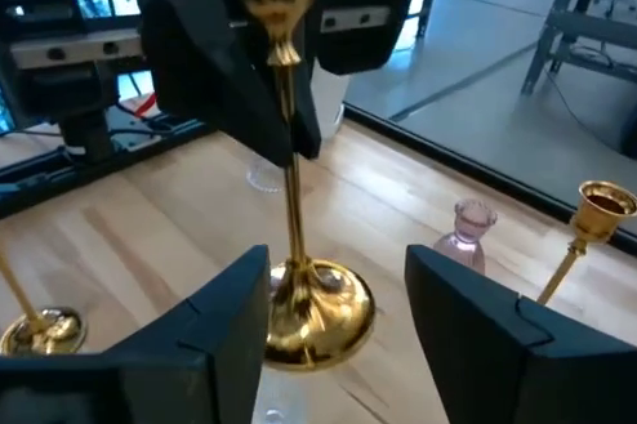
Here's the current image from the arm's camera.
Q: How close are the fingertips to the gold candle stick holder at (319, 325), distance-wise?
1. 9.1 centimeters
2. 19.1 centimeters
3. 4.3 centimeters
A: 3
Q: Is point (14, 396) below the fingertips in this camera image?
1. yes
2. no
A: 1
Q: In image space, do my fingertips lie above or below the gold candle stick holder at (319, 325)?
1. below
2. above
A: 2
